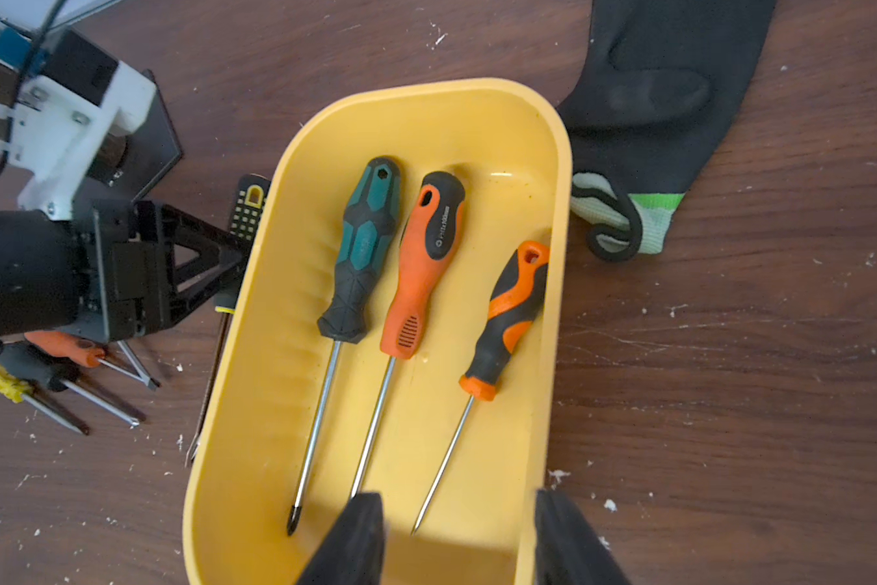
> How far must the end effector travel sideways and vertically to aim directly at the black textured glove near (673, 45)? Write numbers in words.
twelve centimetres right; eight centimetres up
> In gripper-forward terms, how far away is the black textured glove near (673, 45) from the tips? Write numbers in words.
twenty centimetres
> How far must the jaws travel forward to reach the level of the storage box near (233, 485)? Write numbers in words.
nine centimetres
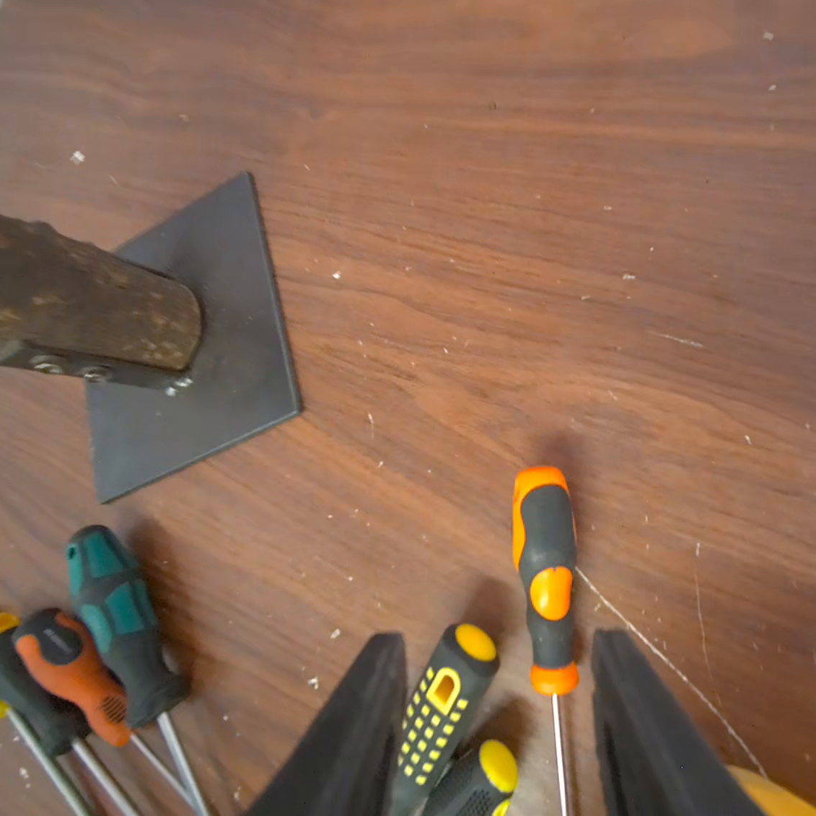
> In gripper-forward terms, how far away is the orange-black screwdriver near (546, 573) from the tips? Write numbers in words.
eight centimetres
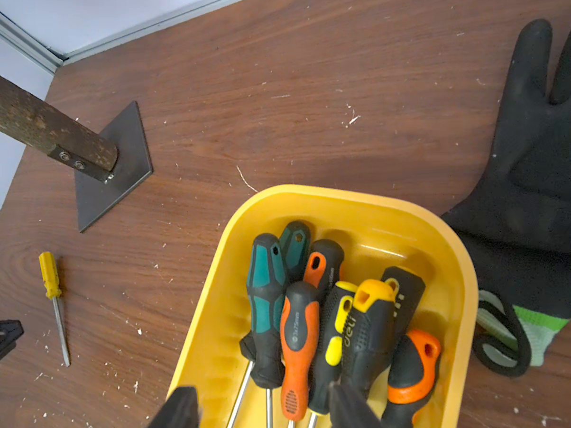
> In gripper-forward terms, how far away is the black glove near (568, 173) from the tips? Write numbers in words.
thirteen centimetres
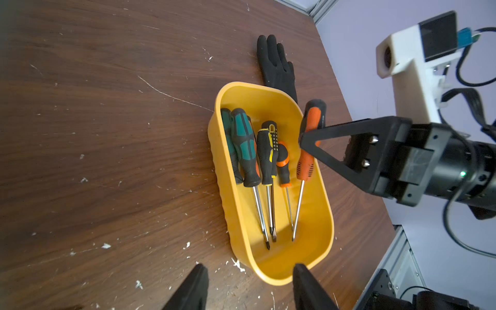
> In gripper-forward terms, how far away is the orange-and-black screwdriver near (306, 161) from the tips? Write numbers in words.
twelve centimetres
